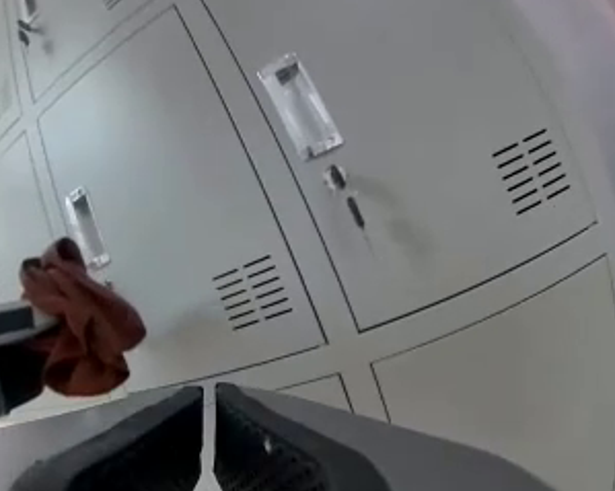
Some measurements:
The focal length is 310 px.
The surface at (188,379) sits 31 centimetres from the camera.
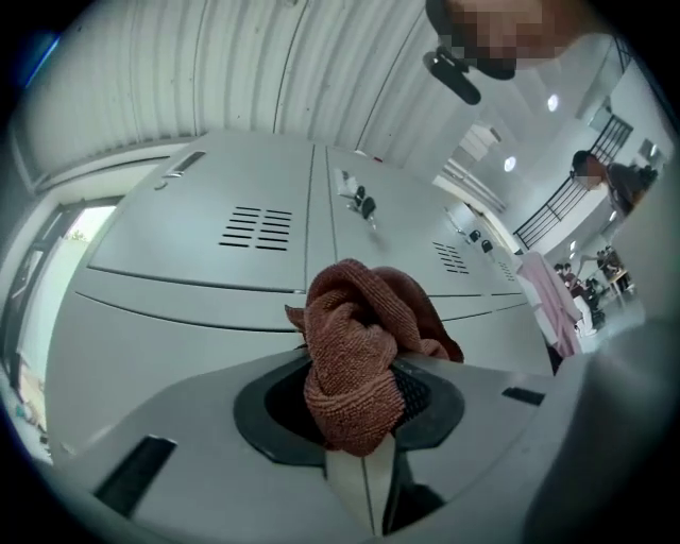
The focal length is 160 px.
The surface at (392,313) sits 9 centimetres from the camera.
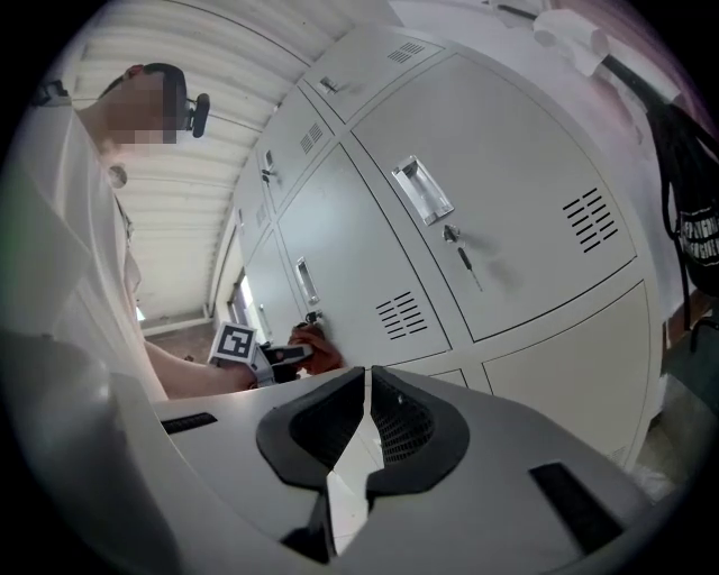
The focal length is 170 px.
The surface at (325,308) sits 34 centimetres from the camera.
